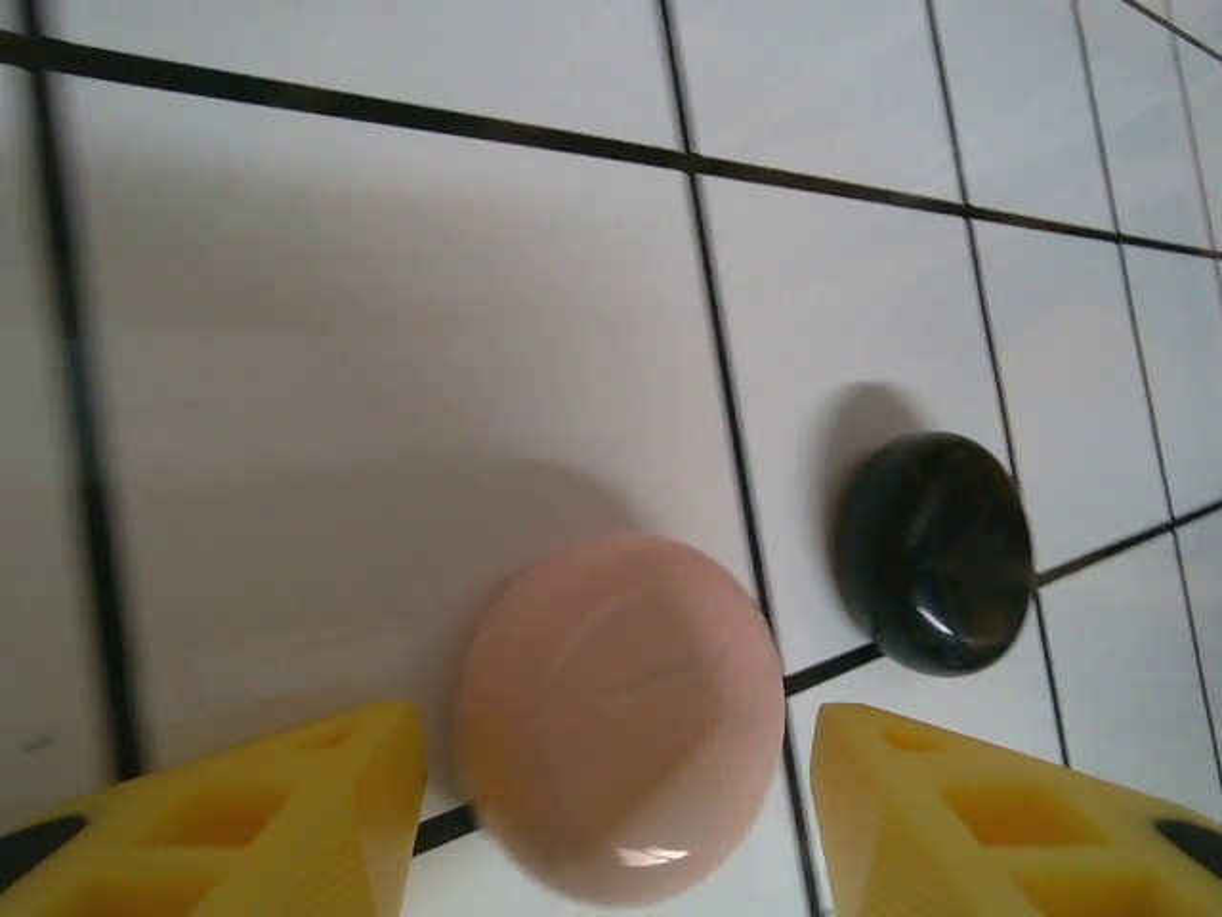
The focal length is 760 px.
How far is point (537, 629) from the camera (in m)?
0.094
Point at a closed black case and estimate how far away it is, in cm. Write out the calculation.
Location: (940, 554)
Opposite edges: (935, 432), (935, 675)
Size in pixels = 675 - 432 = 243 px
Physical size ~ 4.8 cm
Depth = focal length * physical size / size in pixels = 760 * 4.8 / 243 = 15.0 cm
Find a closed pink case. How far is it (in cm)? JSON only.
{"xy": [621, 717], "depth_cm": 9.7}
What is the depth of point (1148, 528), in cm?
24.3
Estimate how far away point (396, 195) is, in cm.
10.8
